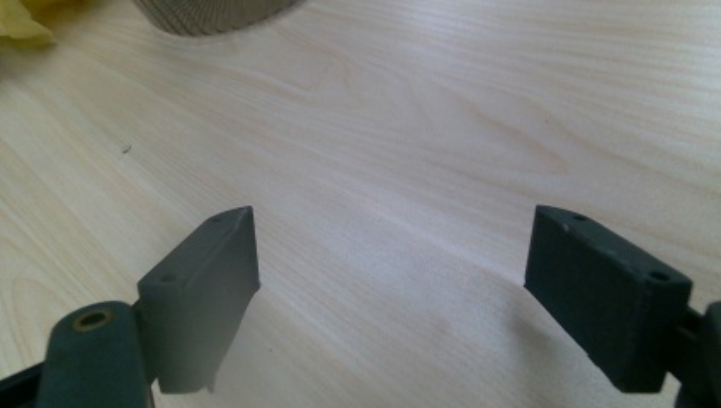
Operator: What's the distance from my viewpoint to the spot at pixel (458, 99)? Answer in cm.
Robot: 16.9 cm
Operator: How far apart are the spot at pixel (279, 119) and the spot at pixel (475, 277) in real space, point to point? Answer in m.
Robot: 0.124 m
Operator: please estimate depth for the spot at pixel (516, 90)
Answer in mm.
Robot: 164 mm
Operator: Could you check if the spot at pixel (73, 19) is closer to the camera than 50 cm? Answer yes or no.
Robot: yes
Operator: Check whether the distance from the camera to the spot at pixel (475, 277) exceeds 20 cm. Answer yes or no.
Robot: no
